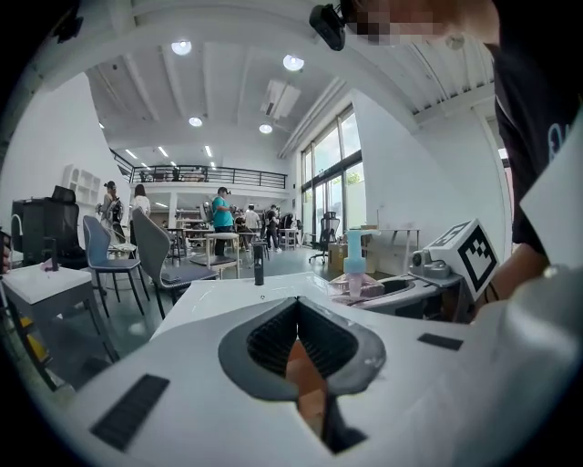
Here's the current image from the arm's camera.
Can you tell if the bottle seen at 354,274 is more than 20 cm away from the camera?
no

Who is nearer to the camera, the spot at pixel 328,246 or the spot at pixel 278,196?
spot at pixel 328,246

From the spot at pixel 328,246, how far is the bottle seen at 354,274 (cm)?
258

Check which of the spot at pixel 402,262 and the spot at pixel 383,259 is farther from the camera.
spot at pixel 383,259

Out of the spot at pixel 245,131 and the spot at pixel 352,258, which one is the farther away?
spot at pixel 245,131

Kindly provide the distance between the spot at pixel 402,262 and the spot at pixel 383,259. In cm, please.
33

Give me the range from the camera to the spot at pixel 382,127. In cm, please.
203

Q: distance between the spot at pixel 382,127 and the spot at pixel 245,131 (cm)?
555

